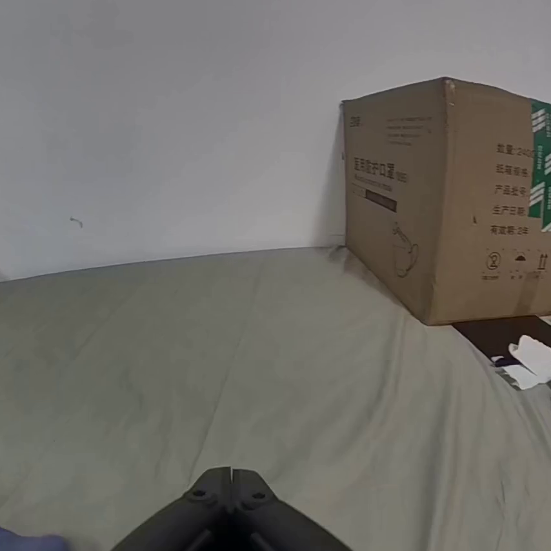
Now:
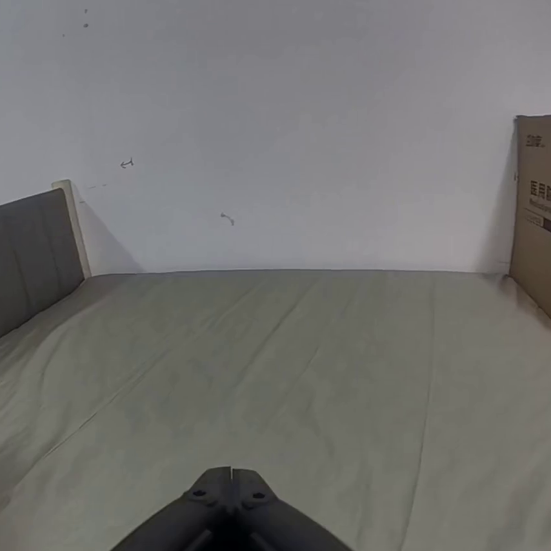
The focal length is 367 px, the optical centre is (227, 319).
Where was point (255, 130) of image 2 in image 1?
[95, 137]
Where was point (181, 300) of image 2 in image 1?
[35, 300]
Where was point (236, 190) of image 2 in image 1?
[82, 194]
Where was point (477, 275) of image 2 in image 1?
[312, 248]
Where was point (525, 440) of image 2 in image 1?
[324, 380]
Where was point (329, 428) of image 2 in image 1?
[141, 388]
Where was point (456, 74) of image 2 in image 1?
[281, 68]
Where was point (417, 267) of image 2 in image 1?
[254, 248]
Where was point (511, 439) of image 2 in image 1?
[310, 381]
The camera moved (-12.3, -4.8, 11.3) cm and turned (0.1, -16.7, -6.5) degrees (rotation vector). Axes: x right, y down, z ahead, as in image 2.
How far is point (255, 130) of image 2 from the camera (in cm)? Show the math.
In image 1: (95, 137)
Lens distortion: too large to triangulate
Depth by eye ≈ 101.0 cm
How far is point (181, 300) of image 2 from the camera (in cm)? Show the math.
In image 1: (35, 300)
Lens distortion: too large to triangulate
Depth by eye ≈ 100.2 cm
